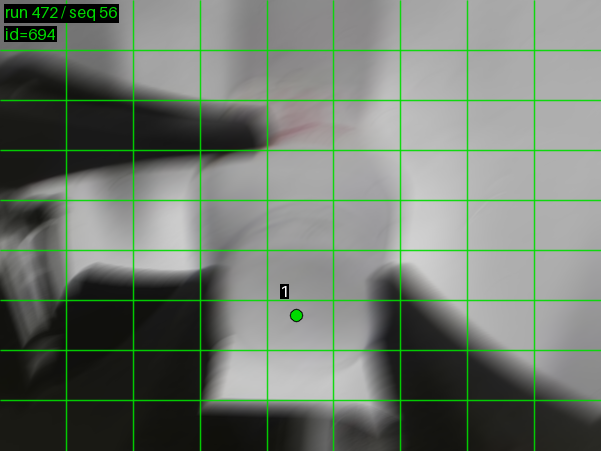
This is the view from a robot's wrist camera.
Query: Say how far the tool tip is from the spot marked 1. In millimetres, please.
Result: 19 mm, roughly.
